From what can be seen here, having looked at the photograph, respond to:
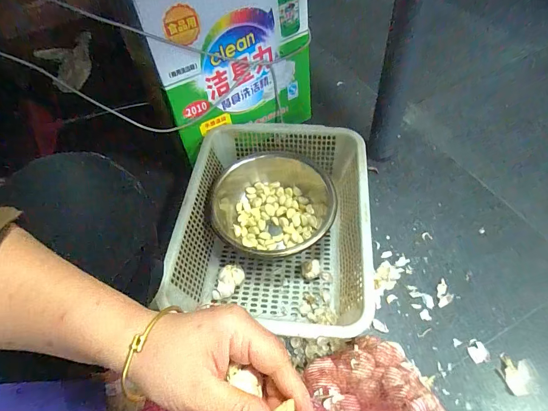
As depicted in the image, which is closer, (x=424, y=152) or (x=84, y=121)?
(x=84, y=121)

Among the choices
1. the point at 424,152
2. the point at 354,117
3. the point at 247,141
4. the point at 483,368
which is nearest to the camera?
the point at 483,368

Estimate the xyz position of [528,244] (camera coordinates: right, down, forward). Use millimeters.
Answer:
(562, 86, 743)

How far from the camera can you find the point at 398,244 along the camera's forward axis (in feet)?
2.48

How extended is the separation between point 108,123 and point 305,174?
49.6 cm

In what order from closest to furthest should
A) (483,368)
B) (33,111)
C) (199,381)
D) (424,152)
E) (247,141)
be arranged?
(199,381) → (483,368) → (33,111) → (247,141) → (424,152)

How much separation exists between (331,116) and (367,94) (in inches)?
5.33

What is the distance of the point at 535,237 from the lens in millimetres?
751

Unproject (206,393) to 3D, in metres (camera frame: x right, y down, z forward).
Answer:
(-0.042, 0.118, 0.211)

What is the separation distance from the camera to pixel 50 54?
0.60 m

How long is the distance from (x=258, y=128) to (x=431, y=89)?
24.47 inches

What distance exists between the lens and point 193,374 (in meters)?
0.21

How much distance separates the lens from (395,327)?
65.8 cm

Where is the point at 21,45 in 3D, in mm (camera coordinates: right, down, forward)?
(-427, -271, 569)

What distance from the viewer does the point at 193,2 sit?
66.1 centimetres

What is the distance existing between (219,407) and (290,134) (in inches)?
26.56

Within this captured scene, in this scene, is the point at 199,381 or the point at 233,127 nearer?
the point at 199,381

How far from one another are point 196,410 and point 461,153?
3.116 ft

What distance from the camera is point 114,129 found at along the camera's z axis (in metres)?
0.75

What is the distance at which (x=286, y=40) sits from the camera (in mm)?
786

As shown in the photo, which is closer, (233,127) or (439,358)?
(439,358)

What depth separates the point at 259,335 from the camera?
0.23 m

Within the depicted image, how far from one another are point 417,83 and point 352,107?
20.9 centimetres
